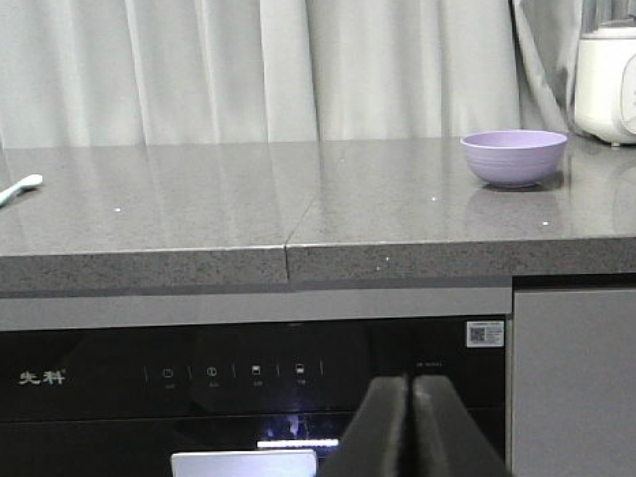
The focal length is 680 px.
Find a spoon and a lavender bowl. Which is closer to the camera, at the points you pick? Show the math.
Spoon: at (29, 183), depth ≈ 95.1 cm
Lavender bowl: at (508, 157), depth ≈ 82.1 cm
Comparison: 82.1 < 95.1
Closer to the camera: lavender bowl
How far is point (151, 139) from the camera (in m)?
1.292
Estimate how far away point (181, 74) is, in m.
1.265
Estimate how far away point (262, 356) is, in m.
0.736
